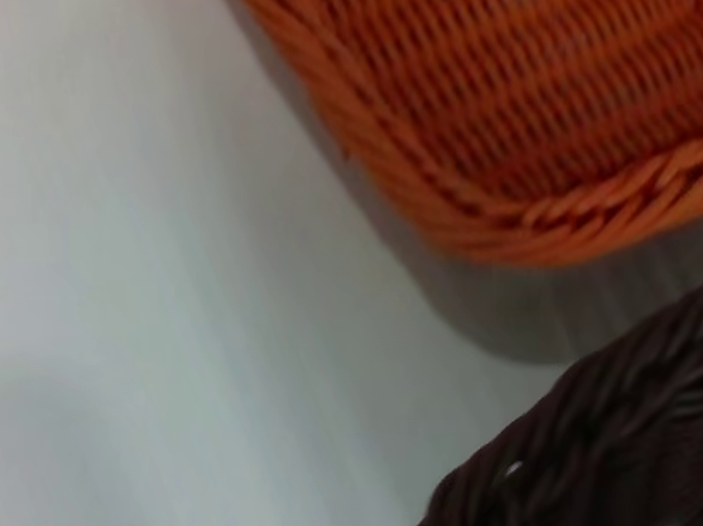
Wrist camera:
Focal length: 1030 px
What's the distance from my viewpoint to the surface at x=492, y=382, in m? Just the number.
0.299
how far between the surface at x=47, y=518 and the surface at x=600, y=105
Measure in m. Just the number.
0.201
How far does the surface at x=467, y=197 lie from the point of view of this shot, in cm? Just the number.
21.7
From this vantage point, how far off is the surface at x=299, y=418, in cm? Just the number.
28.8
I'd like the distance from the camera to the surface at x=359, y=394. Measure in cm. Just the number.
29.3
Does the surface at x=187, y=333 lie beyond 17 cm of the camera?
yep
